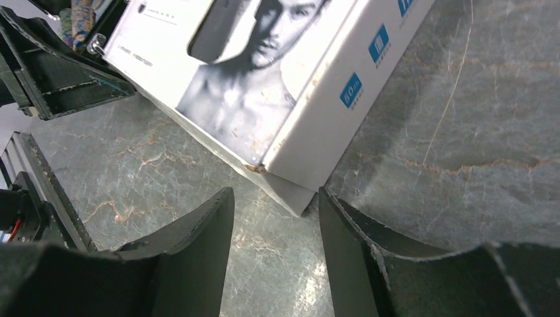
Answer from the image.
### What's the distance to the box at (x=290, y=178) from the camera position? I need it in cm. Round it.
15 cm, roughly.

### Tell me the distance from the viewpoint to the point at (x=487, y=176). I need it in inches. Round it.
5 in, roughly.

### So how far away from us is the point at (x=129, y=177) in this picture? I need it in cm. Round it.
I'd estimate 32 cm.

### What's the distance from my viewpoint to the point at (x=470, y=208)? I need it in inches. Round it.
It's about 5 in away.

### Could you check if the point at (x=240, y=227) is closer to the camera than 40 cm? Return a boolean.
True

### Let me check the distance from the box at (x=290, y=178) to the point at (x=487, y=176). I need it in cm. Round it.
The distance is about 10 cm.

